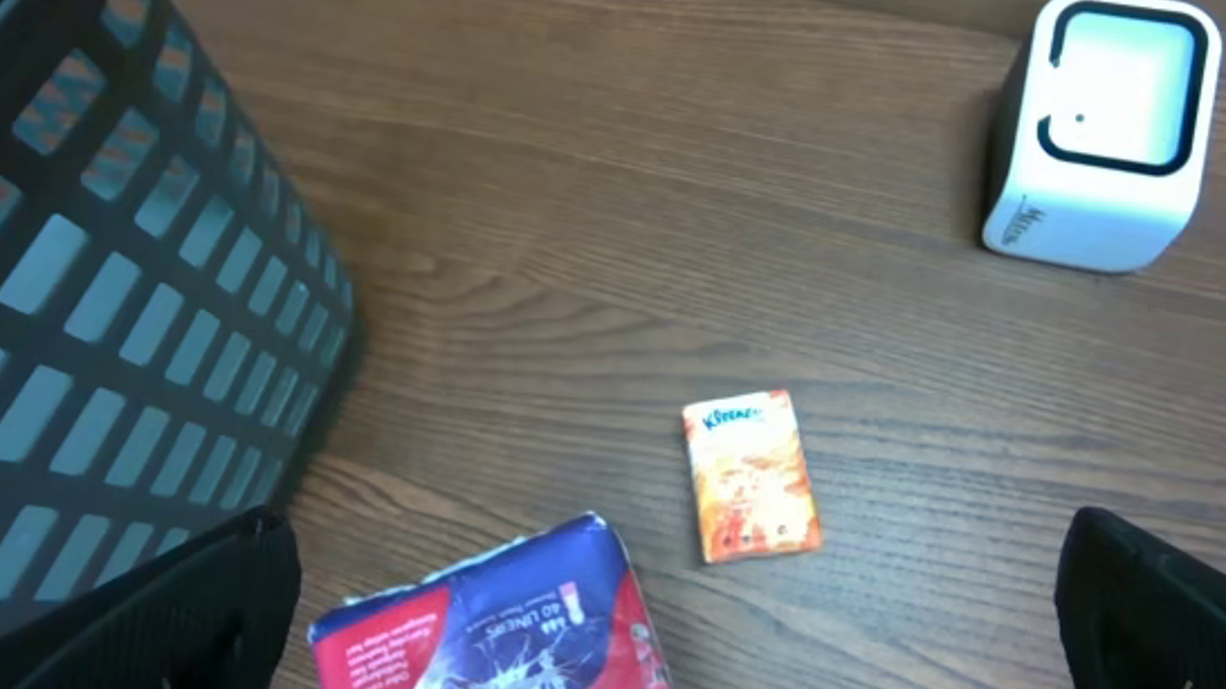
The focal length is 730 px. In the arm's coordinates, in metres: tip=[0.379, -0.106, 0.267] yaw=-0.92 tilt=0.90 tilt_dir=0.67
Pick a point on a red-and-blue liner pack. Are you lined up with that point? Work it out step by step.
Red-and-blue liner pack: pixel (524, 625)
Going straight down, the gripper lands at: (672, 616)
Gap right in the image ≈ -0.059 m
Gap up in the image ≈ -0.005 m
Image right, in the arm's axes = (cos(yaw), sin(yaw)) = (cos(-0.92), sin(-0.92)) = (0.606, -0.796)
Image up, in the arm's axes = (-sin(yaw), cos(yaw)) = (0.796, 0.606)
Move = gap right × image right + gap up × image up = -0.059 × (0.606, -0.796) + (-0.005) × (0.796, 0.606) = (-0.040, 0.044) m
Goal = tip + move = (0.379, -0.106) + (-0.040, 0.044) = (0.339, -0.062) m
Distance to move = √((-0.040)² + 0.044²) = 0.059 m
Lined up (within 0.02 m)? 0.059 ≥ 0.02, so no
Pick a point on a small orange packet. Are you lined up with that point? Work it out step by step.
Small orange packet: pixel (760, 519)
Going straight down, the gripper lands at: (672, 616)
Gap right in the image ≈ 0.039 m
Gap up in the image ≈ 0.040 m
Image right, in the arm's axes = (cos(yaw), sin(yaw)) = (cos(-0.92), sin(-0.92)) = (0.606, -0.796)
Image up, in the arm's axes = (-sin(yaw), cos(yaw)) = (0.796, 0.606)
Move = gap right × image right + gap up × image up = 0.039 × (0.606, -0.796) + 0.040 × (0.796, 0.606) = (0.055, -0.007) m
Goal = tip + move = (0.379, -0.106) + (0.055, -0.007) = (0.434, -0.113) m
Distance to move = √(0.055² + (-0.007)²) = 0.055 m
Lined up (within 0.02 m)? 0.055 ≥ 0.02, so no
